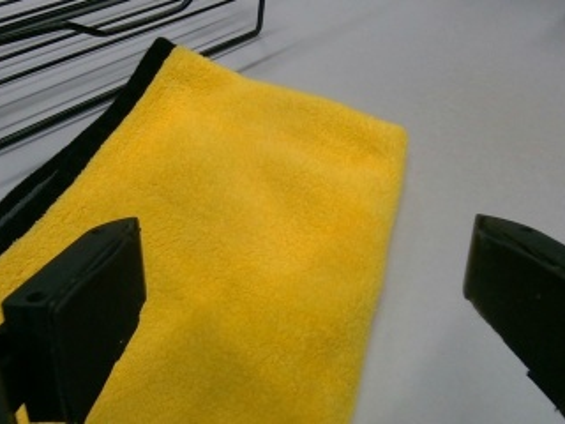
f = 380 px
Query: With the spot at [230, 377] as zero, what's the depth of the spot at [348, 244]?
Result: 1.3 inches
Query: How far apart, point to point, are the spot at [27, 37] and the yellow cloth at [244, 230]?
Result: 8.5 inches
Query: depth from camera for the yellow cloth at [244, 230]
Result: 6.5 inches
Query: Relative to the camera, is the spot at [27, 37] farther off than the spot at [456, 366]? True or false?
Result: true
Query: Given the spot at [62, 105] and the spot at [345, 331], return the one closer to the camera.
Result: the spot at [345, 331]
